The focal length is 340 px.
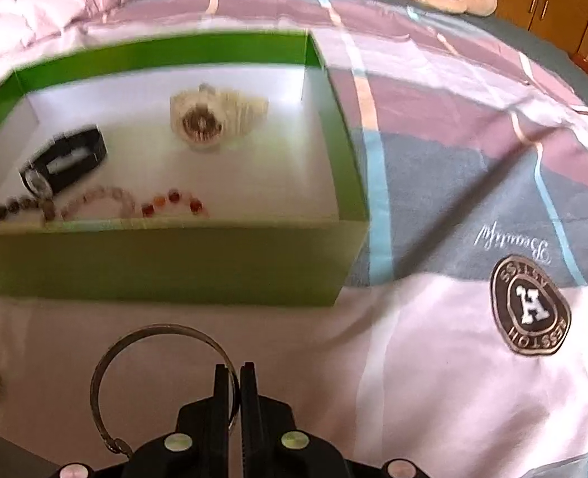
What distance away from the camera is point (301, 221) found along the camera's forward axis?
12.9 cm

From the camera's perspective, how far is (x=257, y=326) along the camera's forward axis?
0.177 meters

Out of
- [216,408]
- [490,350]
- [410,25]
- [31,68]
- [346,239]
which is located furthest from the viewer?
[410,25]

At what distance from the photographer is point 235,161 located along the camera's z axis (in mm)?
250

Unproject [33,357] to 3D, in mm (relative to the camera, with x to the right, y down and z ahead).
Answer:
(-148, 65, 147)

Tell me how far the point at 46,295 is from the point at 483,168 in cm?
36.4

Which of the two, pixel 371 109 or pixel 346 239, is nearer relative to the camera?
pixel 346 239

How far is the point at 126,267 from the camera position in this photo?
0.145 m

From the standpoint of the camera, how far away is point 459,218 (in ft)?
0.759

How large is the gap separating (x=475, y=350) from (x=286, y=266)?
5.25 inches

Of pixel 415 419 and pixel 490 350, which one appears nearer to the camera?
pixel 415 419

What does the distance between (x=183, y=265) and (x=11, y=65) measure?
0.583 meters

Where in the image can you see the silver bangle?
[153, 339]

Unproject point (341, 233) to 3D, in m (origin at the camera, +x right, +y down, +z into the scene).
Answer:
(0.018, -0.002, 0.134)

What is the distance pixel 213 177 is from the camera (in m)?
0.238

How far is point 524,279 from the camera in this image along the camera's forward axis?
0.220 metres

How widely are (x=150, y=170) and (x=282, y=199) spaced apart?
101 millimetres

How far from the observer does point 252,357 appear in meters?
0.168
